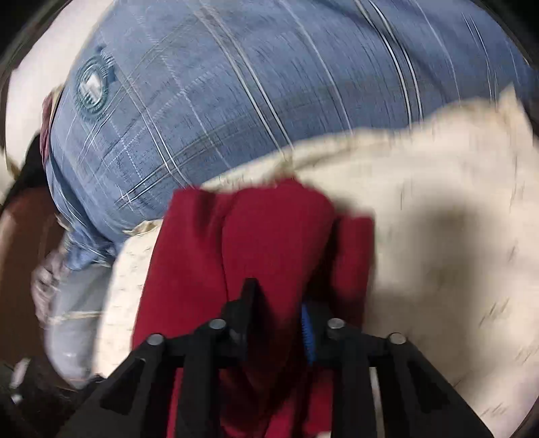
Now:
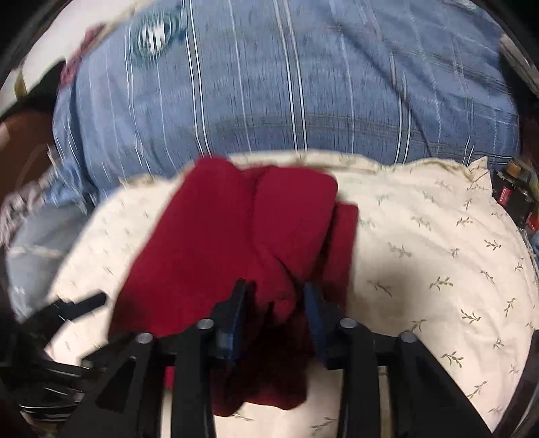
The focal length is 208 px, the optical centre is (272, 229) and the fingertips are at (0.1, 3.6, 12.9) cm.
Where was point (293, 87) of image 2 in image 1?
[244, 75]
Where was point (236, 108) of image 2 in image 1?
[194, 128]
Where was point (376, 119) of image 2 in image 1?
[364, 75]
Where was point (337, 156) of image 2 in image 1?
[331, 140]
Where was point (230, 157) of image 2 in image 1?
[205, 186]
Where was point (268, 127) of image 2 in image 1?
[237, 135]
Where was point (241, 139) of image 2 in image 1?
[215, 160]
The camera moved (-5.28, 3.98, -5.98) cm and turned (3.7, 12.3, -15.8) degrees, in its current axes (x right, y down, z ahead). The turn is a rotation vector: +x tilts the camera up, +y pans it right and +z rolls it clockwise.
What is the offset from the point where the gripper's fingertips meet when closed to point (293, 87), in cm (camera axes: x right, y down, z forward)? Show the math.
Same point in image 1: (244, 75)
Lens distortion: large, but it mostly cancels out here
Corrected for the turn = (244, 75) rotated by (-3.7, -12.3, 15.8) degrees = (241, 83)
Shift in x = 241 - 293 = -52 px
Pixels from centre = 241 - 272 = -31 px
Depth = (focal length * move right - pixels from centre * move ahead) / shift = (208 * (-5.28) - (-31) * (-5.98)) / (-52) = (-1098.24 - 185.38) / (-52) = -1283.62 / (-52) = 24.7 cm
Right of the camera ~ 3.0 cm
Down from the camera ~ -20.6 cm
From the fingertips = (right, down, depth) - fingertips = (3.0, -20.6, 24.7) - (0.1, 3.6, 12.9) = (2.9, -24.2, 11.8) cm
Would closing now pinch that exact spot? no
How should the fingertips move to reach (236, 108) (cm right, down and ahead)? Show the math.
Same point in image 1: (194, 128)
Lens distortion: large, but it mostly cancels out here
Corrected for the turn = (194, 128) rotated by (-3.7, -12.3, 15.8) degrees = (174, 111)
Shift in x = 174 - 236 = -62 px
Pixels from centre = 174 - 272 = -98 px
Depth = (focal length * move right - pixels from centre * move ahead) / shift = (208 * (-5.28) - (-98) * (-5.98)) / (-62) = (-1098.24 - 586.04) / (-62) = -1684.28 / (-62) = 27.2 cm
Right of the camera ~ -5.5 cm
Down from the camera ~ -18.2 cm
From the fingertips = (right, down, depth) - fingertips = (-5.5, -18.2, 27.2) - (0.1, 3.6, 12.9) = (-5.6, -21.8, 14.3) cm
Would closing now pinch that exact spot? no
